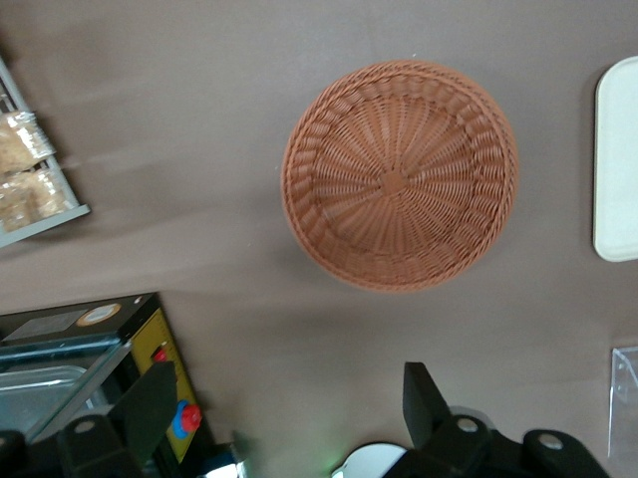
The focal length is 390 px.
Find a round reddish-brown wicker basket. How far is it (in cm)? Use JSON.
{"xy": [400, 174], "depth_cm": 51.8}
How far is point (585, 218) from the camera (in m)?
0.54
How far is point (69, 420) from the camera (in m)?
0.41
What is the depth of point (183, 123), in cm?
52.8
